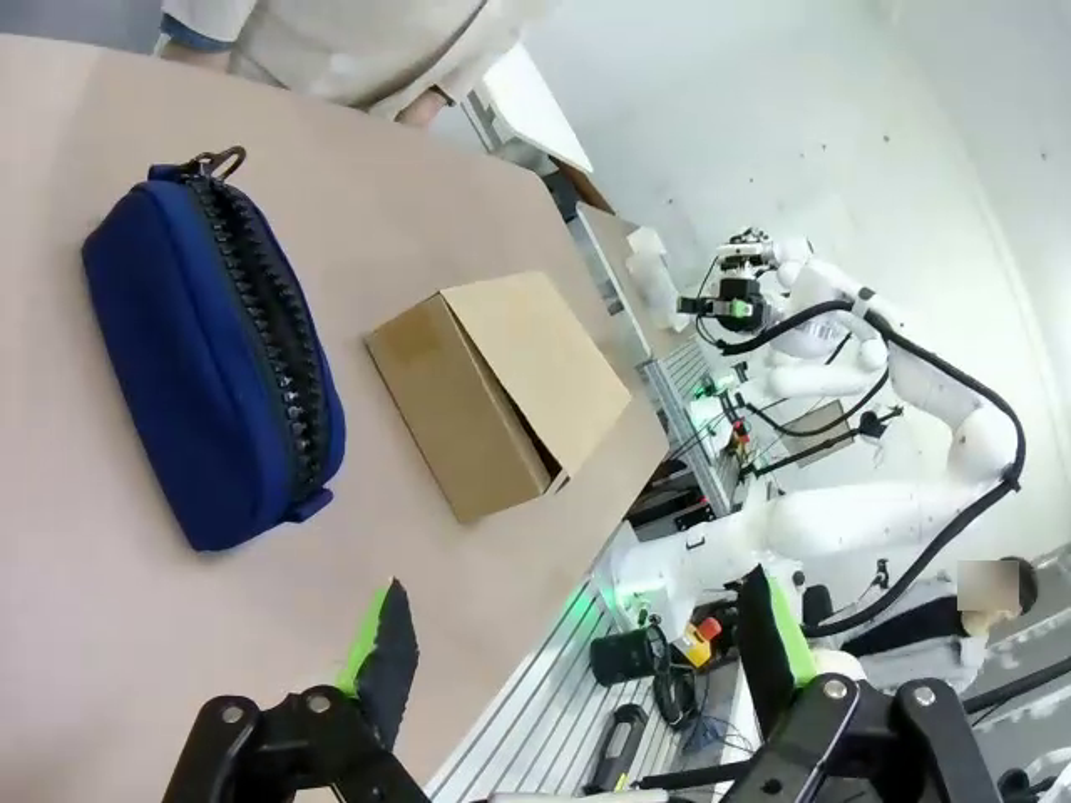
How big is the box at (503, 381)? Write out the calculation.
Physical size: about 18.3 cm
Opposite edges: (453, 288), (560, 487)
Size in the image = sqrt((560 - 453)^2 + (487 - 288)^2) = 226 px
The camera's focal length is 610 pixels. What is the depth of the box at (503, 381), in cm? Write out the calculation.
Distance from the camera = focal length * physical size / size in the image = 610 * 18.3 / 226 = 49.4 cm
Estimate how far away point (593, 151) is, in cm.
323.9
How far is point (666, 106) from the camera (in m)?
3.032
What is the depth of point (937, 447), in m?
3.029
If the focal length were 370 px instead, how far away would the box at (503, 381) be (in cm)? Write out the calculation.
Distance from the camera = focal length * physical size / size in the image = 370 * 18.3 / 226 = 30.0 cm
